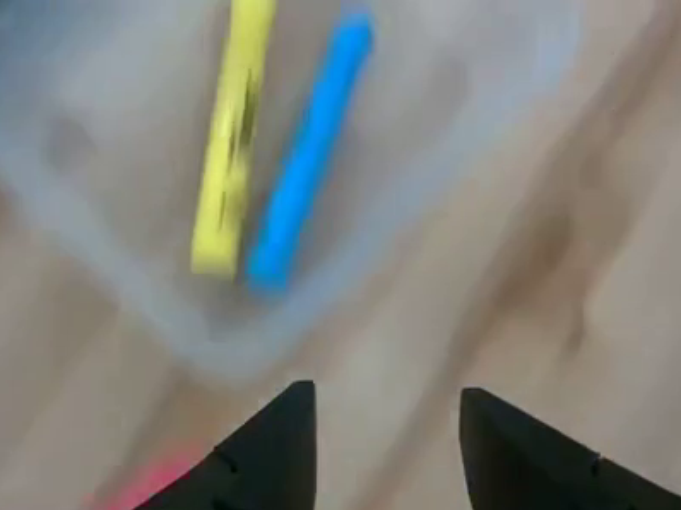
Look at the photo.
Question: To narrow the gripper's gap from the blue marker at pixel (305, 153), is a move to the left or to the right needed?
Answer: Left

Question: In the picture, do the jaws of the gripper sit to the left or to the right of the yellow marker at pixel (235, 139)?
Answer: Right

